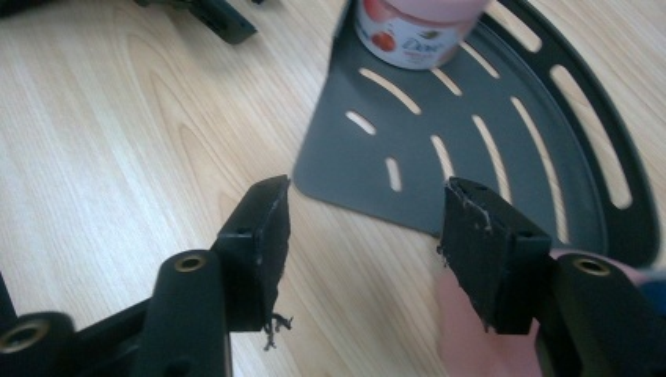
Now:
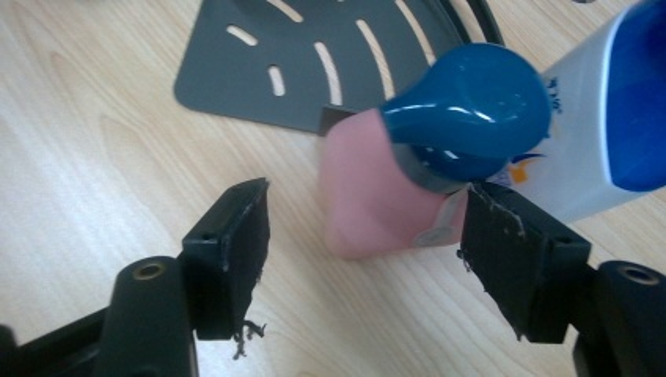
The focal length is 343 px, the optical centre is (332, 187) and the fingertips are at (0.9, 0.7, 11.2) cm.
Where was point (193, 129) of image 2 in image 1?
[309, 217]
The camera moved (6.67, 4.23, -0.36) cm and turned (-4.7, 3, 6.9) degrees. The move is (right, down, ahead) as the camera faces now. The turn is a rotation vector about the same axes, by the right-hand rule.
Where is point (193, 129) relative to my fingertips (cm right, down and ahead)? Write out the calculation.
Match in image 1: (309, 217)
Lens distortion: small
With the camera's turn undone = (309, 217) rotated by (4.7, -3, -6.9) degrees = (293, 193)
Shift in x = 293 - 193 = 100 px
Pixels from centre = 293 - 332 = -39 px
Depth = (focal length · move right - pixels from centre · move ahead) / shift = (343 · 6.67 - (-39) · (-0.36)) / 100 = (2287.81 - 14.04) / 100 = 2273.77 / 100 = 22.7 cm
Right of the camera = (x - centre x) · depth / focal length = (193 - 332) · 22.7 / 343 = -9.2 cm
Down from the camera = (y - centre y) · depth / focal length = (129 - 187) · 22.7 / 343 = -3.8 cm
From the fingertips = (right, down, depth) - fingertips = (-9.2, -3.8, 22.7) - (0.9, 0.7, 11.2) = (-10.1, -4.5, 11.5) cm
Would closing now pinch that exact spot? no
